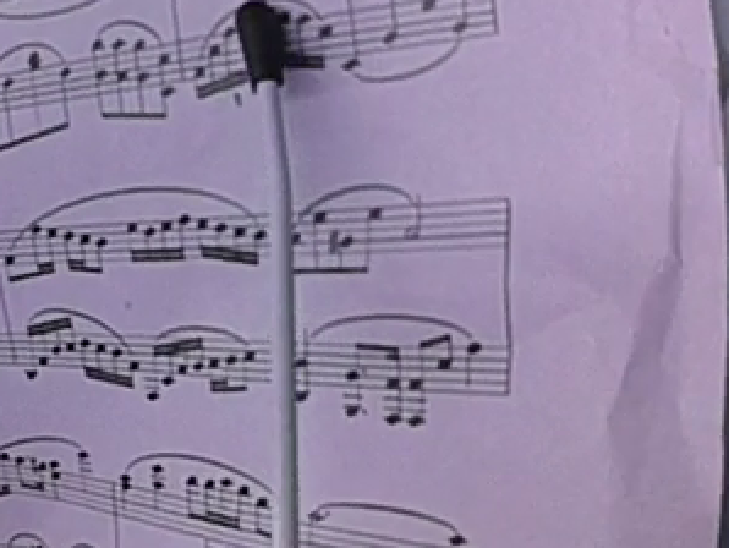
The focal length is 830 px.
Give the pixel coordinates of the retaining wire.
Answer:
[284, 311]

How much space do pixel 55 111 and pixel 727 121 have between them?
0.343 feet

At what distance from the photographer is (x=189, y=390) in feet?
0.418

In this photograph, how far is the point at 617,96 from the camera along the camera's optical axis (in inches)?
3.96

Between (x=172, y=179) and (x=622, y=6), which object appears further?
(x=172, y=179)

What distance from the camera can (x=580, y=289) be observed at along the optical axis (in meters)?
0.106

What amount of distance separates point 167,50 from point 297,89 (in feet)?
0.076

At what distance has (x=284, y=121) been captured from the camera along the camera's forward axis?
0.379 ft

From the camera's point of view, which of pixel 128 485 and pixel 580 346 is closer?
pixel 580 346

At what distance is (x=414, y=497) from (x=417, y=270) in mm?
32

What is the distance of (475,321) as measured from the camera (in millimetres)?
111

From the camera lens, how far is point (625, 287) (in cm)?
10.3

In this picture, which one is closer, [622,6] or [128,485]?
[622,6]

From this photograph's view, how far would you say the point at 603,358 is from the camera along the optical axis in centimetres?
10.5

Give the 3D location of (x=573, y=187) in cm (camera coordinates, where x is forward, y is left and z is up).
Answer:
(10.5, -2.7, 1.1)

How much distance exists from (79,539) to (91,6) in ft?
0.306

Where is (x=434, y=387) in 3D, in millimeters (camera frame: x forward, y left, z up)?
(113, -10, -16)

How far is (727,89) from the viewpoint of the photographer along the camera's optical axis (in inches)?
4.36
